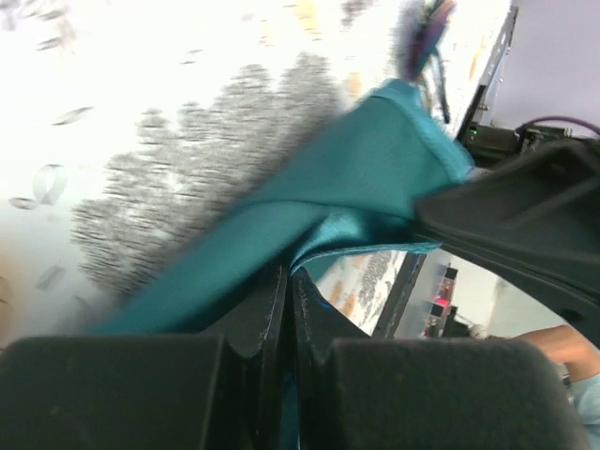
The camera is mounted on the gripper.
The camera depth at pixel x=470, y=215 is 5.7 inches.
Of the pair pixel x=58, y=69 and pixel x=580, y=206, the one farther out is pixel x=580, y=206.
From pixel x=470, y=215 to pixel x=25, y=139 it is 5.7 inches.
In camera coordinates, pixel x=47, y=51 has a depth of 2.8 inches.
